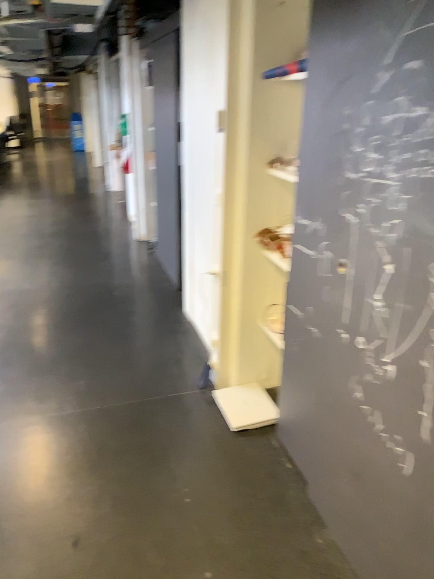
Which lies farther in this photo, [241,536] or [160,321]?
[160,321]

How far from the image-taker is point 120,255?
16.3 ft

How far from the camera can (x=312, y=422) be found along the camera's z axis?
6.43ft

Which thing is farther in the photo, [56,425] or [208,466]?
[56,425]

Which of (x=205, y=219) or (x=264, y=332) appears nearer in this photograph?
(x=264, y=332)

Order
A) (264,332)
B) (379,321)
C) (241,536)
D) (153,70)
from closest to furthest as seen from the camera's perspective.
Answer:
(379,321) < (241,536) < (264,332) < (153,70)

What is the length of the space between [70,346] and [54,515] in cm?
142

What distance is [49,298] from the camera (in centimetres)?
393

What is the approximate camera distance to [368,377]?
1504 mm

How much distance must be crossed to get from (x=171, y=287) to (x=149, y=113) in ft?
6.11

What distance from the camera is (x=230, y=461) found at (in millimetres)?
2215

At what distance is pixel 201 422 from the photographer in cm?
248

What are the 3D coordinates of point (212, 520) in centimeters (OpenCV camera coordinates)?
(-1, 94, 190)

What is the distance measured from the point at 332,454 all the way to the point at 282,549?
1.31 ft

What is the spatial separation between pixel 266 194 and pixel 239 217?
0.56ft

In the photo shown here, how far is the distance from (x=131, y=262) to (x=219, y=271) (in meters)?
2.41

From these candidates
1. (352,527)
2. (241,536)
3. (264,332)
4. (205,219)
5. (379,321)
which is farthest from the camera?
(205,219)

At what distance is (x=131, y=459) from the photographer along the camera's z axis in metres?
2.21

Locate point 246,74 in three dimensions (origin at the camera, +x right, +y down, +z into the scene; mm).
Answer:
(136, -932, 2143)

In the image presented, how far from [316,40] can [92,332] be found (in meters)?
2.40

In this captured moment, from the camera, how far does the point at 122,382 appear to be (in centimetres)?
281

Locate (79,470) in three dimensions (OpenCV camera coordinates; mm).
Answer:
(-612, 836, 2141)

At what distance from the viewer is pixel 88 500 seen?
1.99 meters
